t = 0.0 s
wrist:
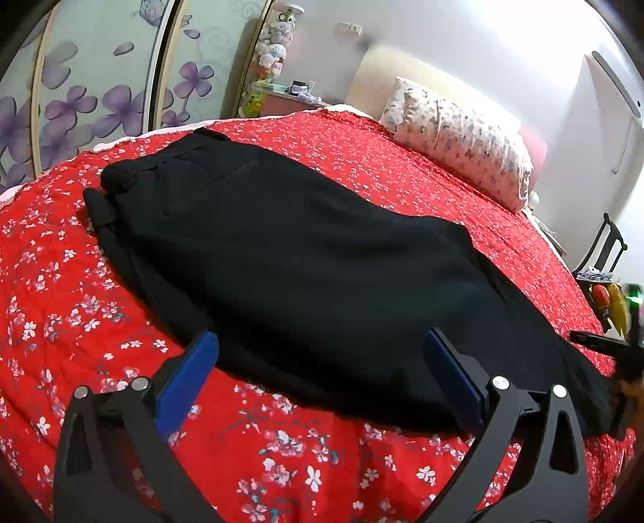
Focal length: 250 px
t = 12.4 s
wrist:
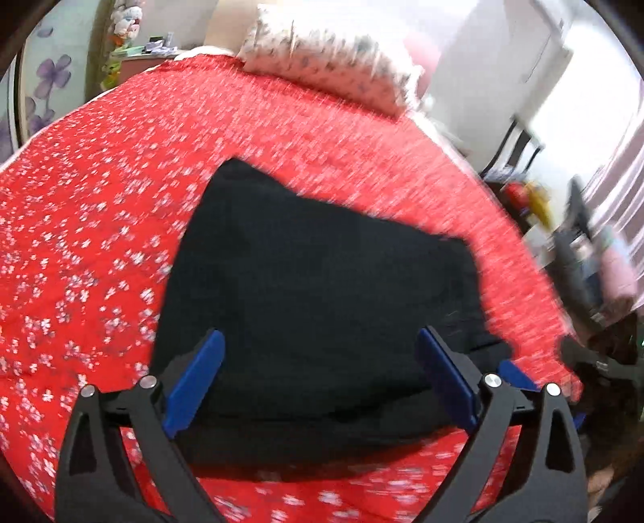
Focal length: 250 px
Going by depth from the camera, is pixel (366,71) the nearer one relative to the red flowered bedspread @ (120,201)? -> nope
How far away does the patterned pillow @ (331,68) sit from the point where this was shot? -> 0.700 metres
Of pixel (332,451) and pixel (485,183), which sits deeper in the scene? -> pixel (485,183)
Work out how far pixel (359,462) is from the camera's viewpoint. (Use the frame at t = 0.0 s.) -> 0.084 metres
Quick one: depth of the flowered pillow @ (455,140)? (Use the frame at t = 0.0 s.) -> 0.820 metres
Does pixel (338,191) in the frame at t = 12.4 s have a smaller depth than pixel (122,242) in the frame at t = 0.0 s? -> nope
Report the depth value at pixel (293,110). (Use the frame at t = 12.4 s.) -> 0.536 metres
